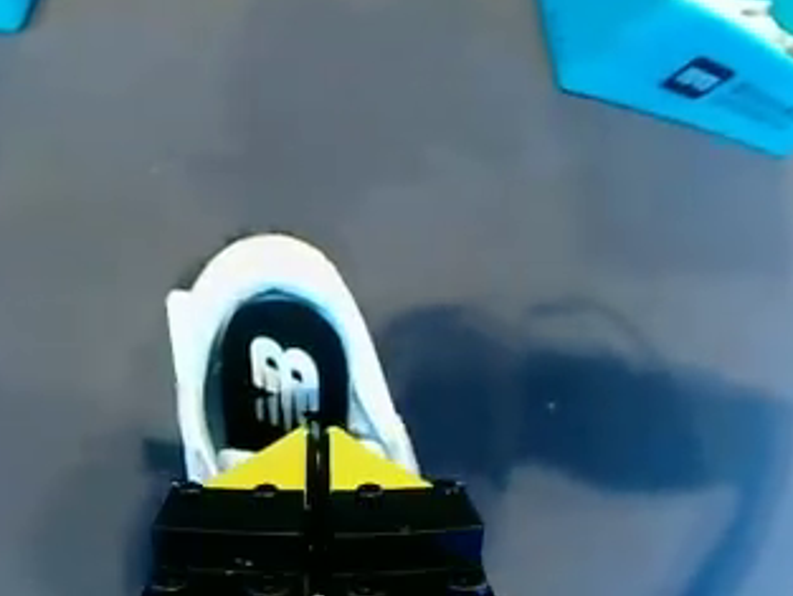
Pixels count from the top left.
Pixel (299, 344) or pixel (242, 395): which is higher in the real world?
Pixel (299, 344).
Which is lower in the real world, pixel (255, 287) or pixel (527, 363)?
Pixel (527, 363).
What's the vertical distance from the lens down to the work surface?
Around 30.5 cm.
